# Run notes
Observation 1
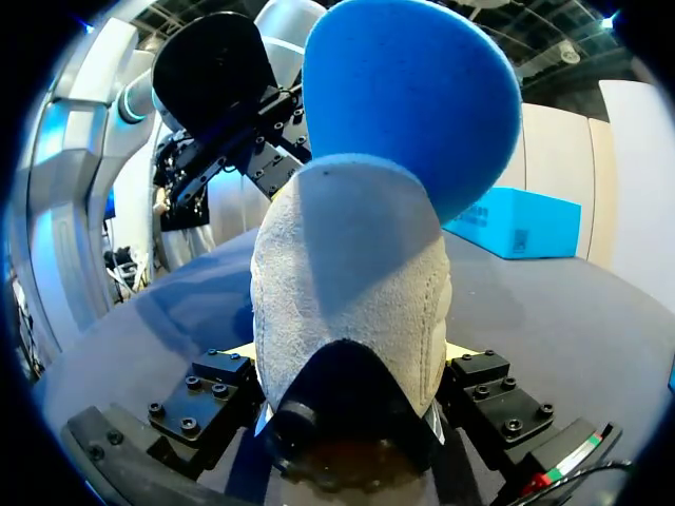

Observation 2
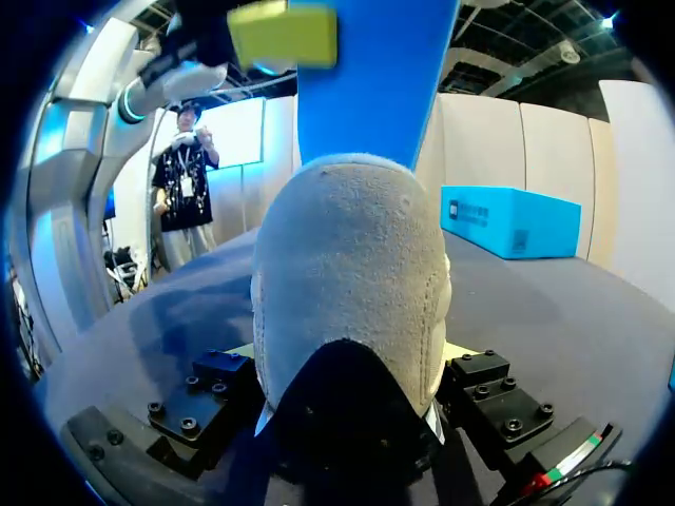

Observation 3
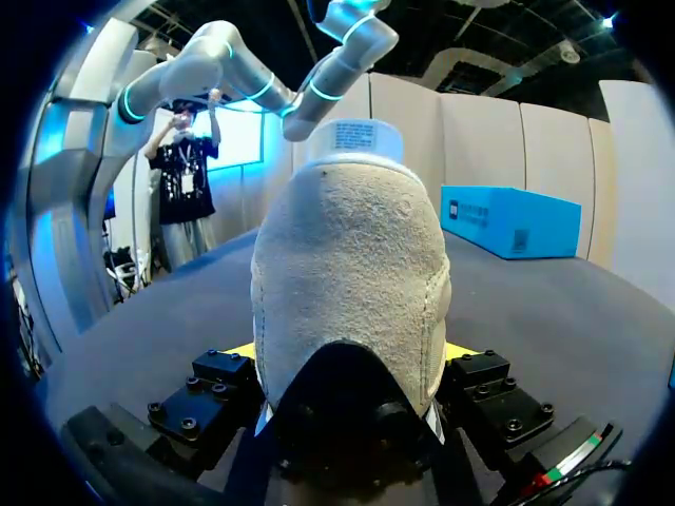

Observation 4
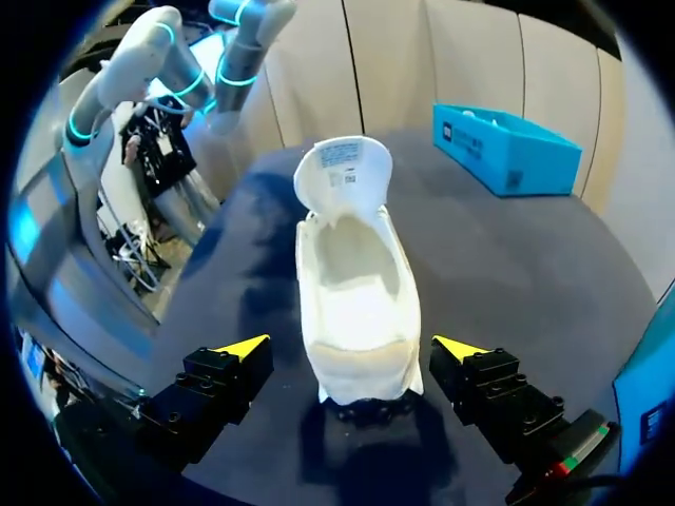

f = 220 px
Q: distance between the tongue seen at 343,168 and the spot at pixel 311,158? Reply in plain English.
The straight-line distance between the tongue seen at 343,168 and the spot at pixel 311,158 is 28 mm.
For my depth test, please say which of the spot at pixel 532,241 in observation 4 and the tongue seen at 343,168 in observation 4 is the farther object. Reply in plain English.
Of the spot at pixel 532,241 in observation 4 and the tongue seen at 343,168 in observation 4, the one sitting further away is the spot at pixel 532,241 in observation 4.
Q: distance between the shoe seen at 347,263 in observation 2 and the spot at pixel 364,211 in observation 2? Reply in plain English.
Going straight from the shoe seen at 347,263 in observation 2 to the spot at pixel 364,211 in observation 2 covers 17 mm.
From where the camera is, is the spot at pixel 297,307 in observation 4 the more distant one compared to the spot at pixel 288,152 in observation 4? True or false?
False.
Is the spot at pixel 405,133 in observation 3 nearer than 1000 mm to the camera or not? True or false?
False.
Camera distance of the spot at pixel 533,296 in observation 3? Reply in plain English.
The depth of the spot at pixel 533,296 in observation 3 is 215 mm.
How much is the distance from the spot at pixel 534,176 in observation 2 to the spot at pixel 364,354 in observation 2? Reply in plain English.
A straight line from the spot at pixel 534,176 in observation 2 to the spot at pixel 364,354 in observation 2 would be 2282 mm long.
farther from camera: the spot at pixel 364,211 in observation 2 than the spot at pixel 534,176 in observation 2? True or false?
False.
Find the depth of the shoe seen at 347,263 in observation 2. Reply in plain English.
The estimated depth of the shoe seen at 347,263 in observation 2 from the camera is 68 mm.
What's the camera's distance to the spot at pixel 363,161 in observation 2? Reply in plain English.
The distance from the camera to the spot at pixel 363,161 in observation 2 is 72 mm.
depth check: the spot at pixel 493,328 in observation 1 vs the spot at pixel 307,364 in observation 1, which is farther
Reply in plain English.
Comparing the spot at pixel 307,364 in observation 1 and the spot at pixel 493,328 in observation 1, the more distant object is the spot at pixel 493,328 in observation 1.
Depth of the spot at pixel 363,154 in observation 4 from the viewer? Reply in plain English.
In camera coordinates, the spot at pixel 363,154 in observation 4 has a depth of 154 mm.
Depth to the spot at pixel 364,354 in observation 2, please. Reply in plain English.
The spot at pixel 364,354 in observation 2 is at a depth of 60 mm.
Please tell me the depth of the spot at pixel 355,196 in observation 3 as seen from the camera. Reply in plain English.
The range from the camera to the spot at pixel 355,196 in observation 3 is 74 mm.
